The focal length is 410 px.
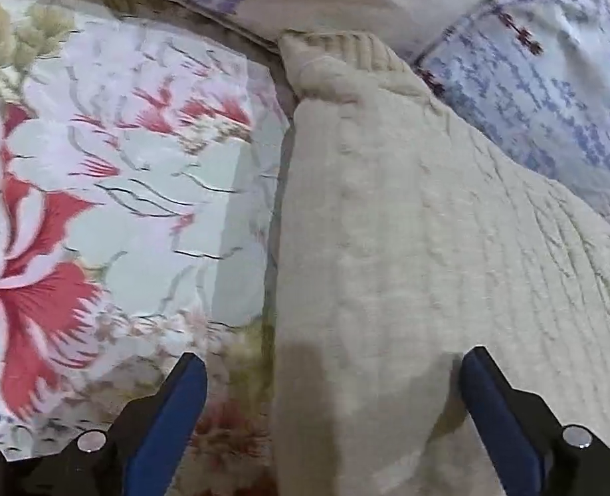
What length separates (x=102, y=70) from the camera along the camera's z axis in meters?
0.147

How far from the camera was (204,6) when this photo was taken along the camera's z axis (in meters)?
0.172

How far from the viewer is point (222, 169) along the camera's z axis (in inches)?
6.79

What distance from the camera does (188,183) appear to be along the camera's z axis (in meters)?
0.161

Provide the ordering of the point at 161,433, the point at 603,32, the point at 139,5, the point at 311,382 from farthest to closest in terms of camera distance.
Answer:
1. the point at 603,32
2. the point at 139,5
3. the point at 311,382
4. the point at 161,433

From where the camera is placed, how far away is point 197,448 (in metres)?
0.133

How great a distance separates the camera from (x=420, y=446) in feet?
0.332

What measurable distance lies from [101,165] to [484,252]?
0.145 m

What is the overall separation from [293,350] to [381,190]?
6.2cm

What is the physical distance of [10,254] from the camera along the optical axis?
0.373 ft

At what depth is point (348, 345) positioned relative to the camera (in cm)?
11.2

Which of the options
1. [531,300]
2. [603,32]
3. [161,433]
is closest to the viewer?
[161,433]

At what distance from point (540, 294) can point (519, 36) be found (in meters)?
0.165

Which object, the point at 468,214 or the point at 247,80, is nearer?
the point at 468,214

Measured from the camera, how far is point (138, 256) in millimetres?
142

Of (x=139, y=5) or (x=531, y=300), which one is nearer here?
(x=531, y=300)

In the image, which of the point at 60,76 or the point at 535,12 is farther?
the point at 535,12

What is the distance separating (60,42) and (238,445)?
180 mm

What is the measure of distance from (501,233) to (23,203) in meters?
0.176

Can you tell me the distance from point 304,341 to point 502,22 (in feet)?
0.724

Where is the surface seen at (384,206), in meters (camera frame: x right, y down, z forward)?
(0.027, -0.014, 0.135)

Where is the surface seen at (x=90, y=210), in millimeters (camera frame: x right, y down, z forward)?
(-78, -14, 134)

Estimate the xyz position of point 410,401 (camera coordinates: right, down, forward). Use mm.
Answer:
(29, 43, 106)
